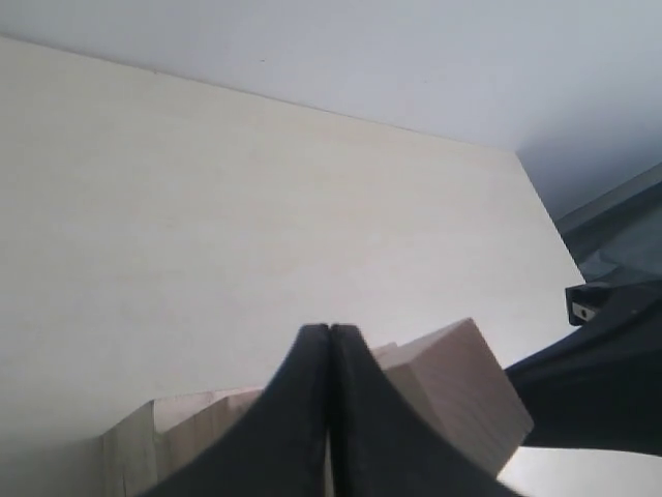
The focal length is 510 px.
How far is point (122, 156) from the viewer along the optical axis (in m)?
0.401

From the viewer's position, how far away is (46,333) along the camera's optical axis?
0.306 meters

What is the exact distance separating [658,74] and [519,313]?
18.16 inches

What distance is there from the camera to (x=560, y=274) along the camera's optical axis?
755mm

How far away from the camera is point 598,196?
4.189 feet

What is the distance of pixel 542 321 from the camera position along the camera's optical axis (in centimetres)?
65.8

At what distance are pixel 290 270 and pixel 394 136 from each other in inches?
11.74

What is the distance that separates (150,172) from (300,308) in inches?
6.50

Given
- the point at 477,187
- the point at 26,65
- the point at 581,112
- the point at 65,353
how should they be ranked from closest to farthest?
the point at 65,353
the point at 26,65
the point at 477,187
the point at 581,112

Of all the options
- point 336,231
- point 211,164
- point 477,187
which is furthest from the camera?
point 477,187

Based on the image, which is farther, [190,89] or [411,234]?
[411,234]

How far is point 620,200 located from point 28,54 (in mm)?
1298

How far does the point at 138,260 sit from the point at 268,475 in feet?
1.083

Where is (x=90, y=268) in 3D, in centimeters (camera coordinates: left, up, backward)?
(15.9, -2.9, -34.2)

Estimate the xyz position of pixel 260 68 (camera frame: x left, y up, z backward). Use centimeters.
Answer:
(6.9, 15.6, -51.0)

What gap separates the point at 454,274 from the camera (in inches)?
23.31

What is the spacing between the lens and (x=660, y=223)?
1.530 metres

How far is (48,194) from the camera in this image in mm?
350

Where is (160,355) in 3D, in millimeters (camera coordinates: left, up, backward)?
(112, -87, -340)

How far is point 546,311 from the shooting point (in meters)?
0.677

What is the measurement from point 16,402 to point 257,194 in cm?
24.9

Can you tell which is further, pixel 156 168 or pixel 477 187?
pixel 477 187

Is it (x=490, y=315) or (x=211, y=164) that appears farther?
(x=490, y=315)
